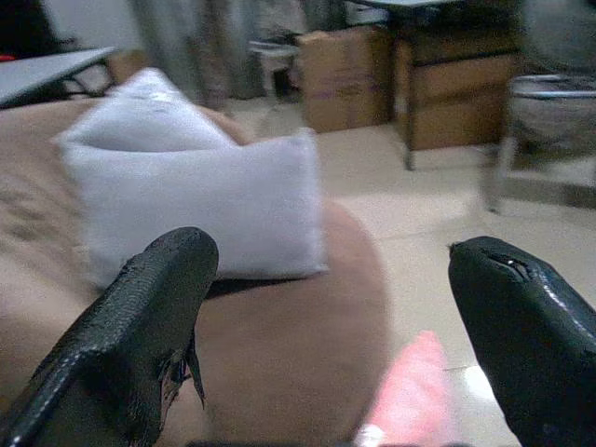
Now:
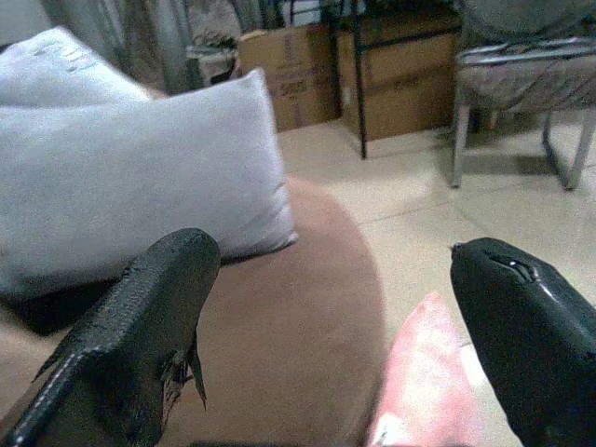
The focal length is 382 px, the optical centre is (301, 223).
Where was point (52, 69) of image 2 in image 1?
[148, 111]
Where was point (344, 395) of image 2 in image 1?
[342, 404]
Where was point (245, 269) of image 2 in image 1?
[281, 291]
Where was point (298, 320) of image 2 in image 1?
[316, 341]
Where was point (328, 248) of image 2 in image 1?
[350, 280]
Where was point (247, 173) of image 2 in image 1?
[290, 218]
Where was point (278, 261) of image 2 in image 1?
[308, 287]
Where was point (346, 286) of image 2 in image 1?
[359, 316]
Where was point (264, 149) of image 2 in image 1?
[305, 197]
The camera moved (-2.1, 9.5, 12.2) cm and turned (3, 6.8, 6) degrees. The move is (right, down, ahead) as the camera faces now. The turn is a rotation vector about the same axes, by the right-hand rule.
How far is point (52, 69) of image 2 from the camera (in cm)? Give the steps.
Match in image 1: (148, 111)
Lens distortion: small
Corrected for the turn = (148, 111) rotated by (-3, -6.8, -6) degrees = (84, 146)
Disparity in y = 146 − 69 = 77 px
Pixels from centre = 146 − 223 = -77 px
Depth = (focal length × move down − pixels from centre × move ahead) / disparity = (382 × 9.5 − (-77) × 12.2) / 77 = (3629 − (-939.4)) / 77 = 4568.4 / 77 = 59.3 cm
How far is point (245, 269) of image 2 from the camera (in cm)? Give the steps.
Match in image 1: (281, 291)
Lens distortion: small
Corrected for the turn = (281, 291) rotated by (-3, -6.8, -6) degrees = (243, 317)
Disparity in y = 317 − 269 = 48 px
Pixels from centre = 317 − 223 = 94 px
Depth = (focal length × move down − pixels from centre × move ahead) / disparity = (382 × 9.5 − 94 × 12.2) / 48 = (3629 − 1146.8) / 48 = 2482.2 / 48 = 51.7 cm
